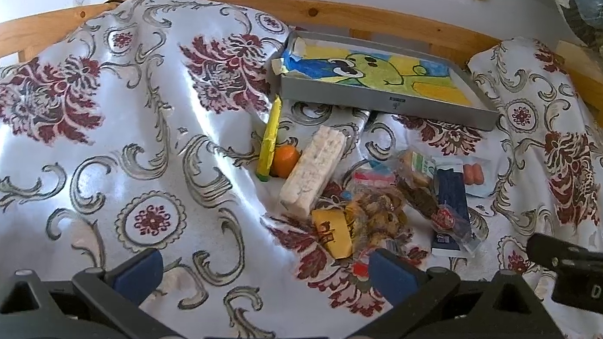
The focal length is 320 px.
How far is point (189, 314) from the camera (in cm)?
20.2
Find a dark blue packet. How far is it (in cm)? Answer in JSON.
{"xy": [451, 206], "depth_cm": 31.2}
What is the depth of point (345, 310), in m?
0.221
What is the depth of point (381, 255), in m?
0.121
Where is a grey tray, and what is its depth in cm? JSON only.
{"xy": [383, 97], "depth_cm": 42.1}
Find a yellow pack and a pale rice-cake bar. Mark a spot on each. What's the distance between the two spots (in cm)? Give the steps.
Yellow pack: at (270, 134), depth ≈ 34.8 cm
Pale rice-cake bar: at (314, 171), depth ≈ 33.7 cm
Gap across the image ≈ 6.1 cm
Depth gap = 34.8 − 33.7 = 1.1 cm
Distance = √(gap across the image² + depth gap²) = √(6.1² + 1.1²) = 6.2 cm
